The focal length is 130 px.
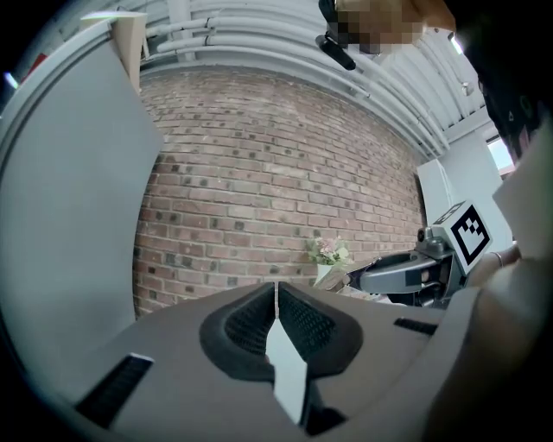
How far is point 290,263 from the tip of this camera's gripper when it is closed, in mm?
493

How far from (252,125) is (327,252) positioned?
763 millimetres

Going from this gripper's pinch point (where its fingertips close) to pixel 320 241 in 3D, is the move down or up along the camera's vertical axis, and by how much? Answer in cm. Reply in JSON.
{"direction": "down", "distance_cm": 3.6}

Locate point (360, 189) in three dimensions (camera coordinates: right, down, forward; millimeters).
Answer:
(550, -192, 753)

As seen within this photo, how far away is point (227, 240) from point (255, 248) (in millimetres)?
122

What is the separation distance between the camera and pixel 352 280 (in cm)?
15.3

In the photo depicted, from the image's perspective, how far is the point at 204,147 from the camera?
566mm

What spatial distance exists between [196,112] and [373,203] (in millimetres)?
1279

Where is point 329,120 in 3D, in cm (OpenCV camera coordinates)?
(40.5, -74.9, 81.1)

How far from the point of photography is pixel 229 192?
0.563m

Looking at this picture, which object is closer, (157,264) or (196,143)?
(157,264)

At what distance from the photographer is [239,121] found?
635 mm

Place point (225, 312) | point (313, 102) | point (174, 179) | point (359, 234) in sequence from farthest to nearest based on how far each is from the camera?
point (313, 102), point (359, 234), point (174, 179), point (225, 312)

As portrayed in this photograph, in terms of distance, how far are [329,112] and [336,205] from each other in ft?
2.639

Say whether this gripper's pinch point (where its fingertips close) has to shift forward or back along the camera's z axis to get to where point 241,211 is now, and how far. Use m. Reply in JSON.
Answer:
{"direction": "forward", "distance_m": 0.451}

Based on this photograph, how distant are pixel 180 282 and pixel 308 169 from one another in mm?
829

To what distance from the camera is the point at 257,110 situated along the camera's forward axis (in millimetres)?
677

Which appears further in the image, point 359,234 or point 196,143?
point 359,234

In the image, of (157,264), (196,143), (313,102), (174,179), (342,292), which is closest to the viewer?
(157,264)

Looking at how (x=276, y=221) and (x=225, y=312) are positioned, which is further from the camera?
(x=276, y=221)

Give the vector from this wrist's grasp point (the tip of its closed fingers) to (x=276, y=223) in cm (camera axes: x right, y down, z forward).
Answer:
(-0.9, -3.4, 48.0)

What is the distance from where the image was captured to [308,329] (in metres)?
0.063

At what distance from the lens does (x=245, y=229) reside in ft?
1.816

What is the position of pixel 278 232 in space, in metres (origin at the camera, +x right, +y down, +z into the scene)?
(0.011, 0.062, 0.585)

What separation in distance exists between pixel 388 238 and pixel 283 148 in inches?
36.64

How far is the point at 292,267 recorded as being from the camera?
57.4cm

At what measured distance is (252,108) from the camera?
2.207 feet
